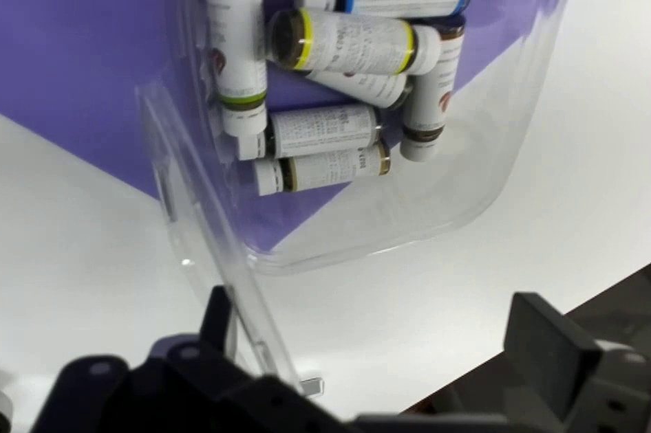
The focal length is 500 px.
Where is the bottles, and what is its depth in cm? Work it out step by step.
Location: (321, 130)
Edges: (238, 140), (381, 123)
Size in pixels = √((381 − 238)² + (140 − 123)²) = 144 px
True size ≈ 7.7 cm
Depth = focal length × true size ÷ size in pixels = 500 × 7.7 ÷ 144 = 26.7 cm
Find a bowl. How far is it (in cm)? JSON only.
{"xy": [449, 198], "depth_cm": 36.4}
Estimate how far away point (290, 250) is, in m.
0.37
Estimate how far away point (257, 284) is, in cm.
38.3
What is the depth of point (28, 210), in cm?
29.1
